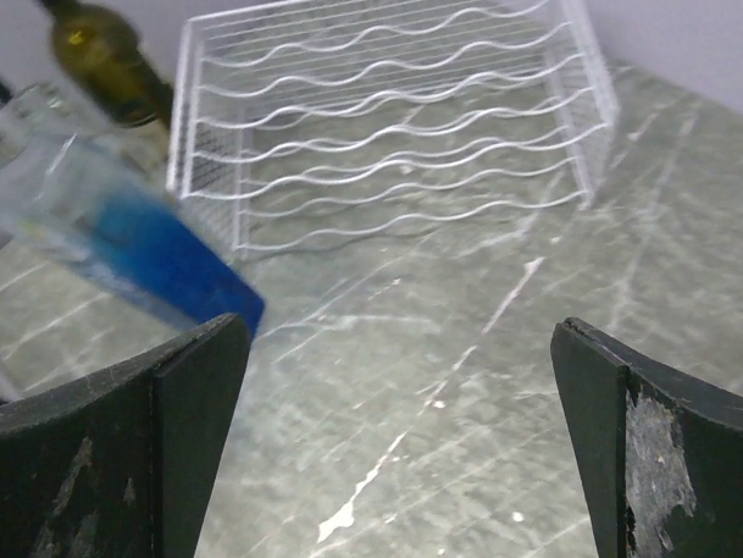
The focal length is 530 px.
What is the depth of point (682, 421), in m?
0.076
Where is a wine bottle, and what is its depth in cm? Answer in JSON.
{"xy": [95, 42], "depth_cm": 44.7}
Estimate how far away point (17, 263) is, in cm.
60.0
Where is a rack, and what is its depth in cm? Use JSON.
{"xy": [397, 105], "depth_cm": 63.1}
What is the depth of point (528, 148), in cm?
58.3
